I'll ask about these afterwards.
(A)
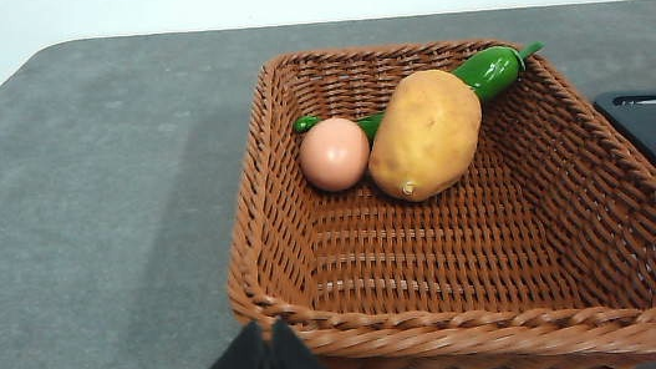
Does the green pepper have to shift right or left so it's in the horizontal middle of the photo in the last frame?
left
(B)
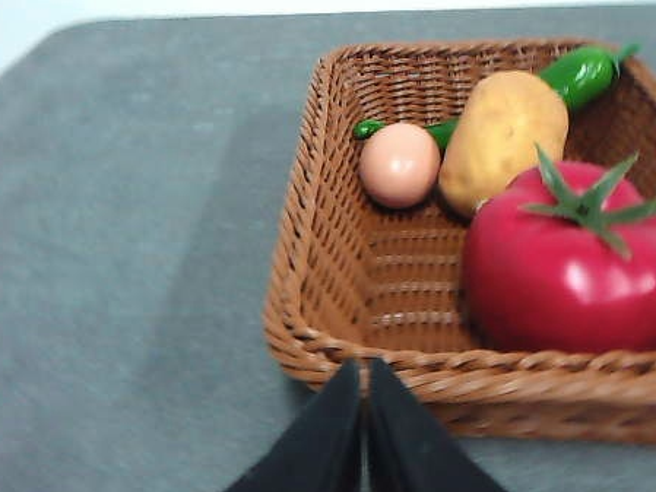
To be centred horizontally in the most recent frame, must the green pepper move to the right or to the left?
left
